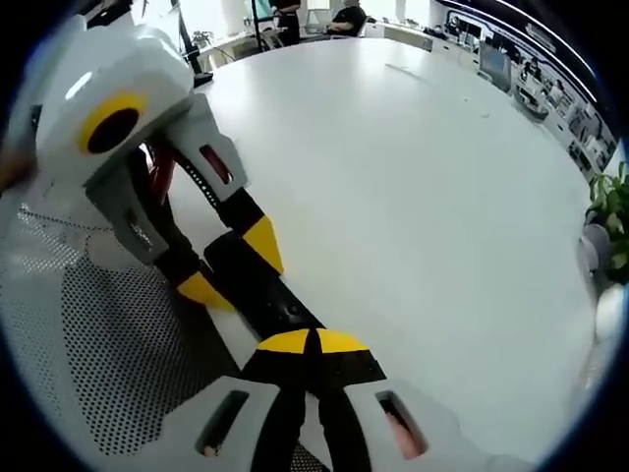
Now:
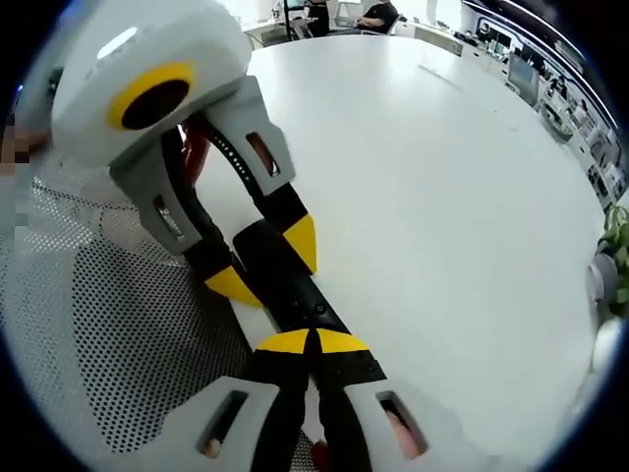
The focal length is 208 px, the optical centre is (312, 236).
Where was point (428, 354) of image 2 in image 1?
[411, 348]
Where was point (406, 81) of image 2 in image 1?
[376, 80]
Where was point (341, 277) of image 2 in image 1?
[311, 276]
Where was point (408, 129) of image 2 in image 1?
[376, 126]
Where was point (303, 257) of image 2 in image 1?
[266, 258]
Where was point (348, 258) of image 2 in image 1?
[317, 256]
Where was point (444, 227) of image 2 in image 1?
[416, 218]
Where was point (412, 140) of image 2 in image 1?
[380, 136]
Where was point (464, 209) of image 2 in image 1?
[437, 199]
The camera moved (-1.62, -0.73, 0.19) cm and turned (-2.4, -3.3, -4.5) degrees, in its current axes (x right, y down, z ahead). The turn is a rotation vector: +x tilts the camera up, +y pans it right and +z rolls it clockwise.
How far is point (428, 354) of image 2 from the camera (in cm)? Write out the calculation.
Same point in image 1: (411, 348)
Lens distortion: too large to triangulate
Depth ≈ 12.2 cm
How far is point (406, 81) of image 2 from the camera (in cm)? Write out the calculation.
Same point in image 1: (376, 80)
Lens distortion: too large to triangulate
Depth ≈ 30.6 cm
